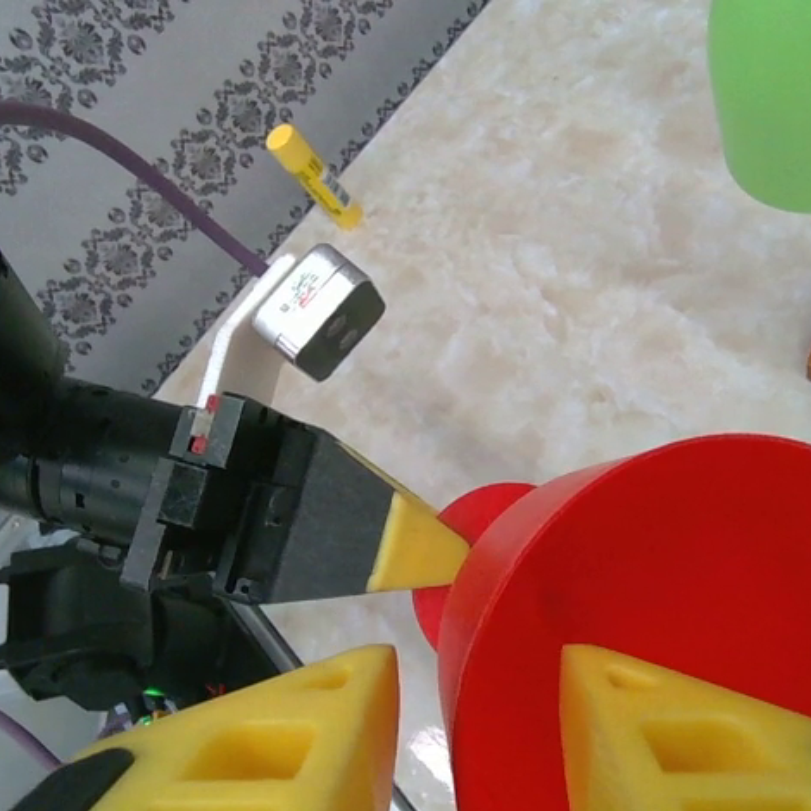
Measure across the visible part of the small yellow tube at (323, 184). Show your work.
Physical size ≈ 10.6 cm
Opposite edges: (273, 129), (357, 223)
Apparent size = √((357 − 273)² + (223 − 129)²) = 126 px
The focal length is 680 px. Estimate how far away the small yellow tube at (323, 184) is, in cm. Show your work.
Depth = focal length × physical size ÷ apparent size = 680 × 10.6 ÷ 126 = 57.2 cm
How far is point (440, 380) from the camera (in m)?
0.503
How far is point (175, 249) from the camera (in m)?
0.656
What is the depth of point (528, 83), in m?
0.596
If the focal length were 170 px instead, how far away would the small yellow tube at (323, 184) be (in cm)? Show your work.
Depth = focal length × physical size ÷ apparent size = 170 × 10.6 ÷ 126 = 14.3 cm
